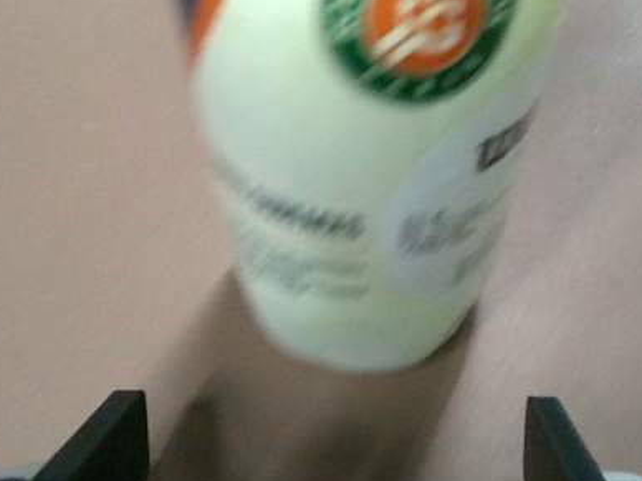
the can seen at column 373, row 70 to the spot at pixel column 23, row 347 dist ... 13.9 centimeters
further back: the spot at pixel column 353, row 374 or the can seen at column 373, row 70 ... the spot at pixel column 353, row 374
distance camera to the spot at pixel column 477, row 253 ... 14.7 centimeters
